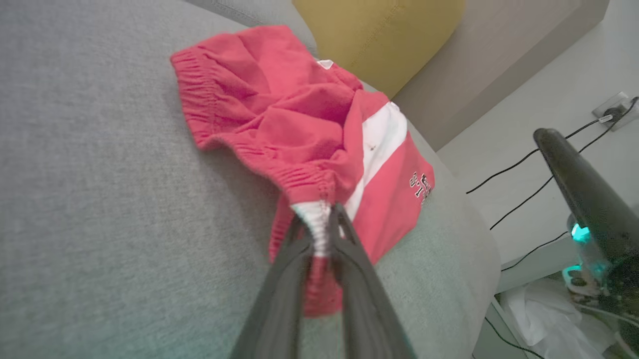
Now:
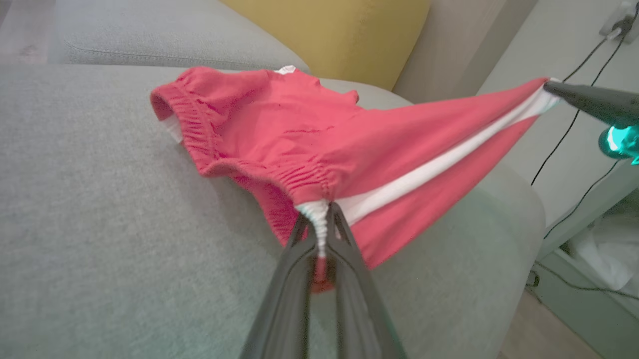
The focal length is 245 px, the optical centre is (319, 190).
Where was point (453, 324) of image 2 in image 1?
out of view
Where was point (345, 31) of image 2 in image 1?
[367, 22]
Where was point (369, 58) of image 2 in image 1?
[381, 60]
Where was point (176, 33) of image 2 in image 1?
out of view
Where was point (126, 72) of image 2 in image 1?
out of view
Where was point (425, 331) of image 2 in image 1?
out of view
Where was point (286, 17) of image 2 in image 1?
out of view
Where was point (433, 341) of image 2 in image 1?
out of view
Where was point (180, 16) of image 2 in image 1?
out of view
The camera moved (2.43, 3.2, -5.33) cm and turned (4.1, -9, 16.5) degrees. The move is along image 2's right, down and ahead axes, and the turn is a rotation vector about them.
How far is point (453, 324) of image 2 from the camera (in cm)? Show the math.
In image 1: out of view, so can't triangulate
Depth ~ 17.3 cm
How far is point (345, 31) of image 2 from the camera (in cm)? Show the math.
In image 1: (367, 22)
Lens distortion: small
Without the rotation = (367, 22) rotated by (-4.1, 9, -16.5) degrees = (357, 30)
Shift in x = 357 - 345 = 12 px
Pixels from centre = 357 - 319 = 38 px
Depth = (focal length * move right - pixels from centre * move ahead) / shift = (245 * 2.43 - 38 * (-5.33)) / 12 = (595.35 - (-202.54)) / 12 = 797.89 / 12 = 66.5 cm
